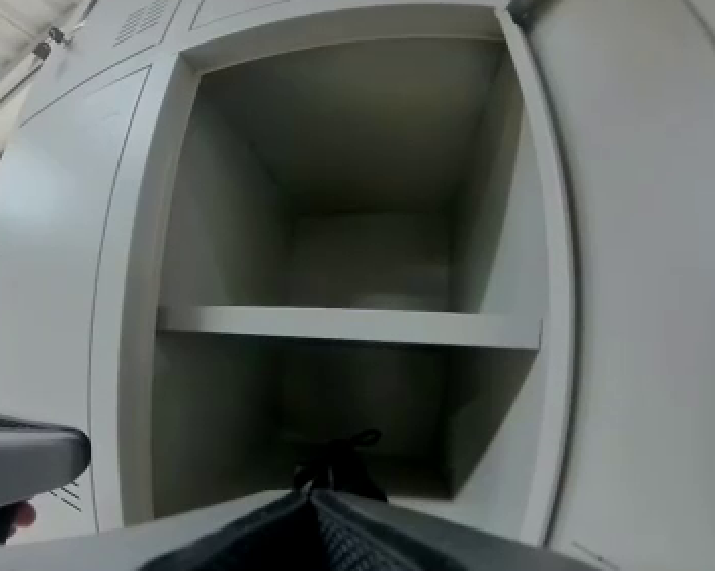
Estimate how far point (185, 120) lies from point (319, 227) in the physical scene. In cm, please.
38.0
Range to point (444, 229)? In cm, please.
56.6
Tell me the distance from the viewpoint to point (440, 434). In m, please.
0.466
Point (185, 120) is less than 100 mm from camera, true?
no
